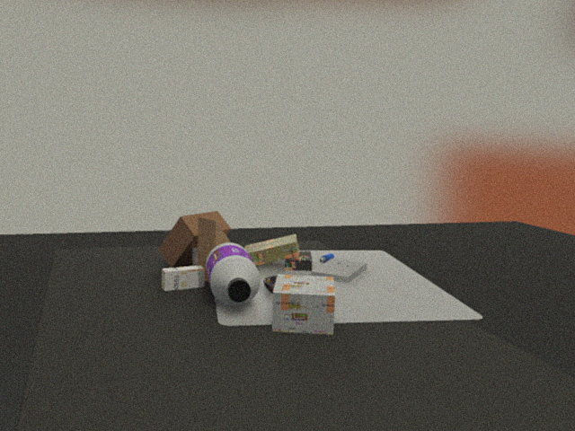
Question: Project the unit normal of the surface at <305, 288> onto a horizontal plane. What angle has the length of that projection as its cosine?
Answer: 90 degrees

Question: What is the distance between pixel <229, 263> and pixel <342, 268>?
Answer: 11 in

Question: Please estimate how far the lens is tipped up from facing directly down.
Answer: 81 degrees

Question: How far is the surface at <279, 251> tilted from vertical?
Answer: 0 degrees

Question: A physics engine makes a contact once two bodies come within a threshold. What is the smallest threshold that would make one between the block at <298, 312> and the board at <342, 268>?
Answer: 6 in

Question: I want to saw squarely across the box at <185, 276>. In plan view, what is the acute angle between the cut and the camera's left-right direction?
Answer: 62 degrees

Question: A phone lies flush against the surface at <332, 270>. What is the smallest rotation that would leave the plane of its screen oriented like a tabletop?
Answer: 2 degrees

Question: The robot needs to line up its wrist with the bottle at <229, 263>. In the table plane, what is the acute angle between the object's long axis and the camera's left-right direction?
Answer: 78 degrees

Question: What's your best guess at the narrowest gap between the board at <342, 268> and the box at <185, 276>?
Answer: 7 in

